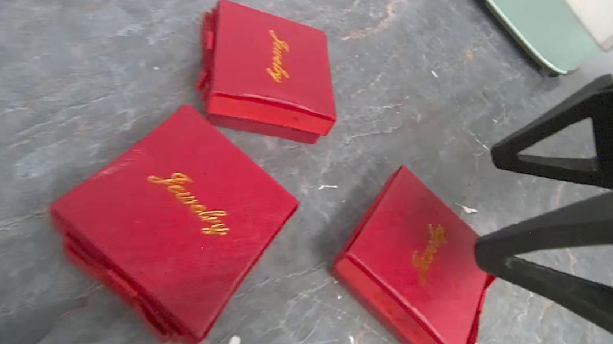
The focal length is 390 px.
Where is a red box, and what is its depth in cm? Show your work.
Pixel: (169, 225)
Endpoints: (109, 164), (242, 280)
Span in pixels = sqrt((242 - 109)**2 + (280 - 164)**2) = 176 px
Actual span ~ 8.2 cm
Distance from the camera = focal length * actual span / span in pixels = 390 * 8.2 / 176 = 18.2 cm
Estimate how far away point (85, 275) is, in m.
0.19
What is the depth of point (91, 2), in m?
0.27
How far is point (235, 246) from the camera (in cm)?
19.1
